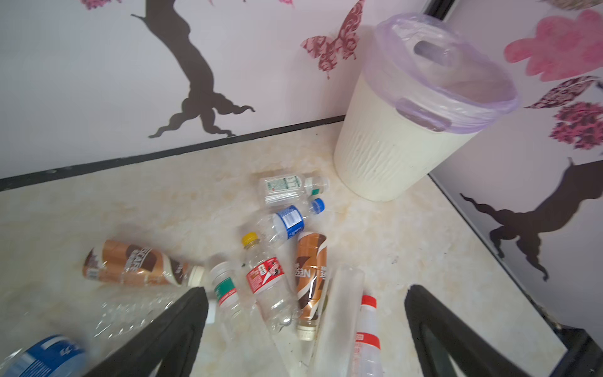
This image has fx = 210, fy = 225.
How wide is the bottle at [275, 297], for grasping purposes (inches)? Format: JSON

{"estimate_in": 2.3}

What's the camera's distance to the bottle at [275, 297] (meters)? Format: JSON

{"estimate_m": 0.341}

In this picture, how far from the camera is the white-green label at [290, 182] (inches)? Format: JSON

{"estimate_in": 18.0}

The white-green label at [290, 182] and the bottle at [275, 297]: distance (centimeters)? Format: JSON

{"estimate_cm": 20.9}

